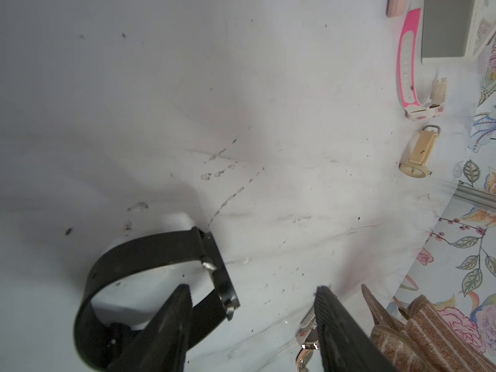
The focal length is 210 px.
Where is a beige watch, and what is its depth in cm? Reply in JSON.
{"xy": [414, 168], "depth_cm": 27.0}
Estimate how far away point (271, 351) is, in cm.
23.3
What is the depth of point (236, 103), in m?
0.106
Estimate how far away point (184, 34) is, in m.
0.083
